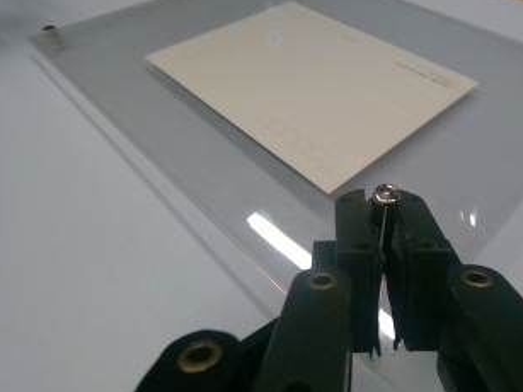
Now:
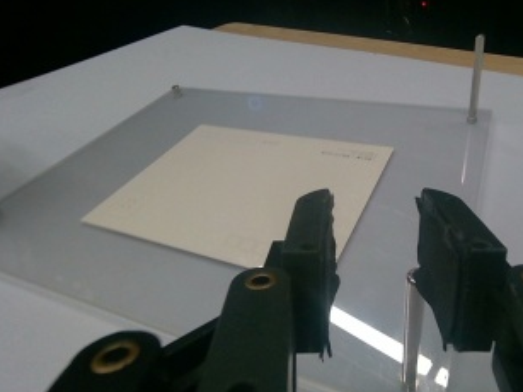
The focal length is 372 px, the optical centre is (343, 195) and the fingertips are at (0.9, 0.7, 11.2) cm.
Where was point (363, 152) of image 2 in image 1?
[442, 76]
